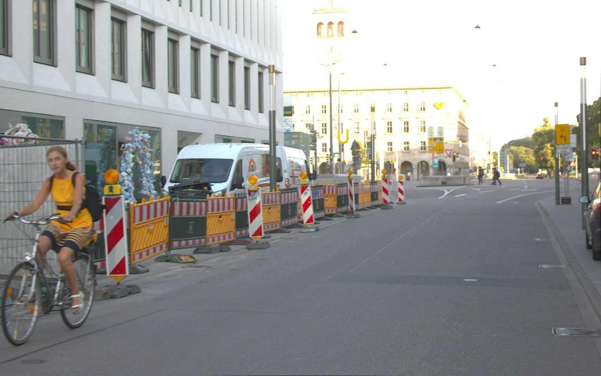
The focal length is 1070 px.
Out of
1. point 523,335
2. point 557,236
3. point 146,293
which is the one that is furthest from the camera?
point 557,236

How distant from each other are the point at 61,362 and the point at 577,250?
14660mm

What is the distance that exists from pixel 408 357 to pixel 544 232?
1892 cm

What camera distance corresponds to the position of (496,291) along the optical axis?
14169mm

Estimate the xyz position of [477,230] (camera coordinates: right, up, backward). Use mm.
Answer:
(4538, -1175, -27210)

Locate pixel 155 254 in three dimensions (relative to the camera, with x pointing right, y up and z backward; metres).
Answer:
(-2.38, -1.15, -17.81)

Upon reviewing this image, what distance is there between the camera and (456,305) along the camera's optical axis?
1269 centimetres

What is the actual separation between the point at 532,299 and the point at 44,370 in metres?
7.03

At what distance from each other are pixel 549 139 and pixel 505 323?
36.8 m

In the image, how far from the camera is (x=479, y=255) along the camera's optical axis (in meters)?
20.2

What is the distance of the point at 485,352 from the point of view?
9.24 meters

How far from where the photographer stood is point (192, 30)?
127 feet

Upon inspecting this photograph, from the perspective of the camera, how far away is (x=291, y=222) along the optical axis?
27600 mm

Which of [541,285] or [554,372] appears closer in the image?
[554,372]

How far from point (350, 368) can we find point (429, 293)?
5657 mm

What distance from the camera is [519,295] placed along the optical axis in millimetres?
13723

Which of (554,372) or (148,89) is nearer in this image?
(554,372)

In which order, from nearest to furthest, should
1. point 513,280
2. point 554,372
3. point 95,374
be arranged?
point 95,374 < point 554,372 < point 513,280

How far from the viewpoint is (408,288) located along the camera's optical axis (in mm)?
14235

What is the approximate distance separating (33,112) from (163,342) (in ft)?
58.5

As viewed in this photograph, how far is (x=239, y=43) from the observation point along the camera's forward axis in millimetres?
44759

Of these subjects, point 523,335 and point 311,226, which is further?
point 311,226

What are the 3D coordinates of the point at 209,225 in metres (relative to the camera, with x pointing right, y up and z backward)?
(-1.72, -0.79, -20.69)
